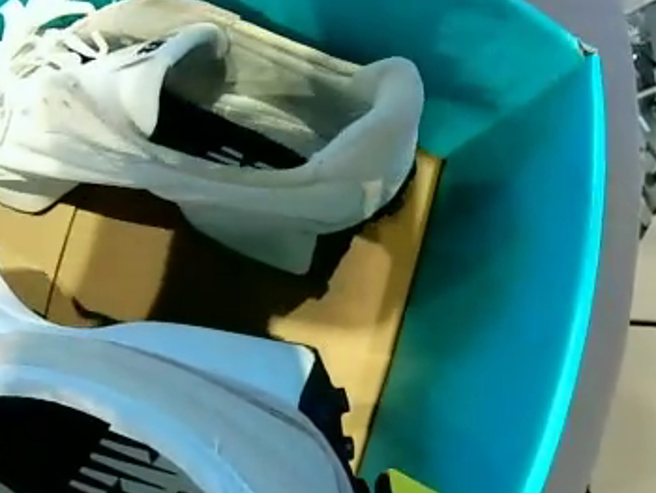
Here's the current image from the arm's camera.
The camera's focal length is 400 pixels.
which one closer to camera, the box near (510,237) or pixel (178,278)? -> Between pixel (178,278) and the box near (510,237), the nearer to the camera turns out to be the box near (510,237).
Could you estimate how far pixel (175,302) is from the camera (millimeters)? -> The camera sees pixel (175,302) at a depth of 210 millimeters.
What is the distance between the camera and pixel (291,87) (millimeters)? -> From the viewpoint of this photo, pixel (291,87) is 175 millimeters away.
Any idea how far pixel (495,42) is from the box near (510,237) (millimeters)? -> The distance from pixel (495,42) to the box near (510,237) is 88 millimeters.
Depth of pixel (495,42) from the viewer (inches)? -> The range from the camera to pixel (495,42) is 5.8 inches.
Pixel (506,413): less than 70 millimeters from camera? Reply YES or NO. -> NO
